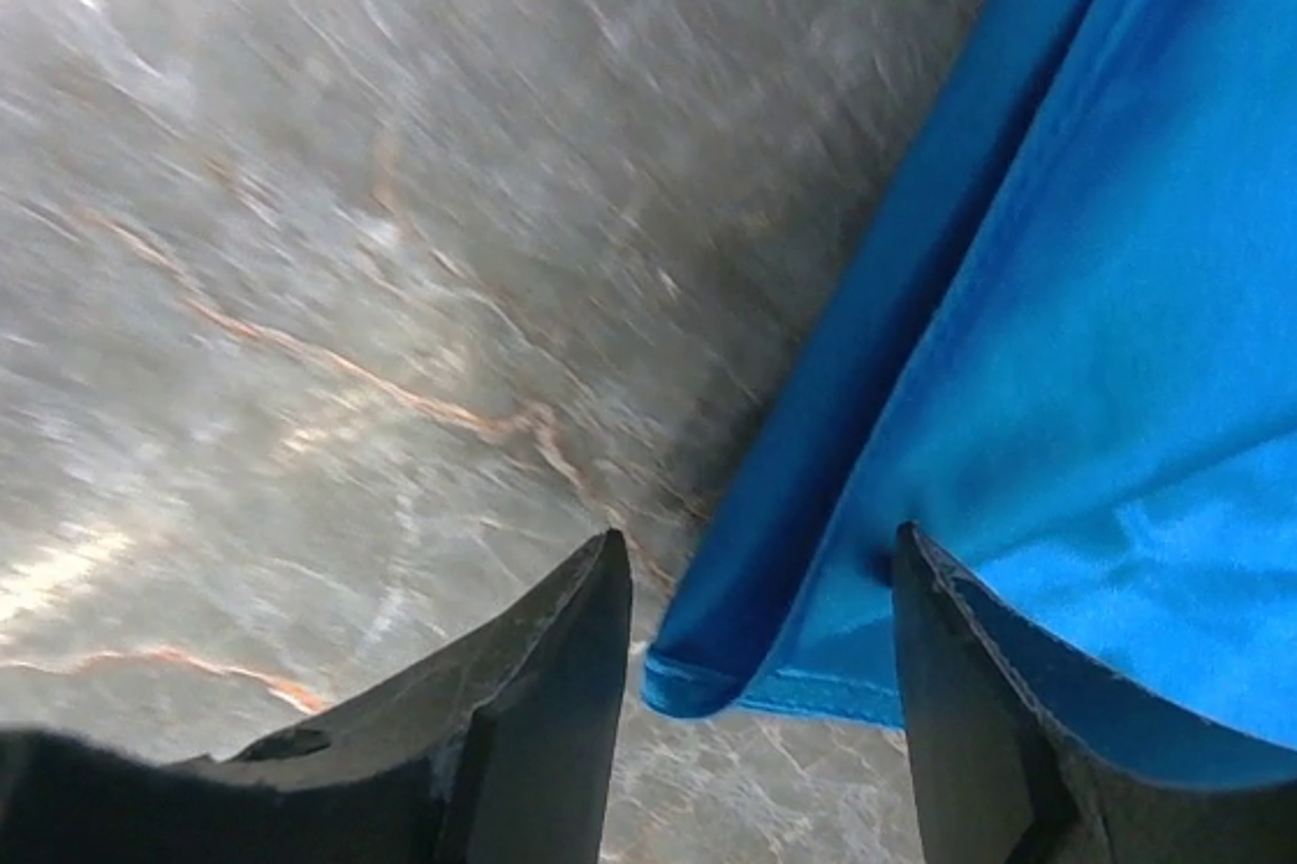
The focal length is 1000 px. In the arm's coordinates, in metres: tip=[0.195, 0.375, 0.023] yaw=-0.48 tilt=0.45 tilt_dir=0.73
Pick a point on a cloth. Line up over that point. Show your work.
Cloth: at (1284, 346)
Where the gripper would land: (760, 554)
Offset right in the picture ~ 0.079 m
Offset up in the picture ~ 0.029 m
Picture right, in the arm's axes = (cos(yaw), sin(yaw)) = (cos(-0.48), sin(-0.48)) = (0.887, -0.462)
Picture up, in the arm's axes = (-sin(yaw), cos(yaw)) = (0.462, 0.887)
Move = offset right * picture right + offset up * picture up = 0.079 * (0.887, -0.462) + 0.029 * (0.462, 0.887) = (0.083, -0.011) m
Target = tip + move = (0.195, 0.375) + (0.083, -0.011) = (0.278, 0.364) m
Length of the move = sqrt(0.083**2 + (-0.011)**2) = 0.084 m
Lined up already (within 0.02 m)? 0.084 >= 0.02, so no
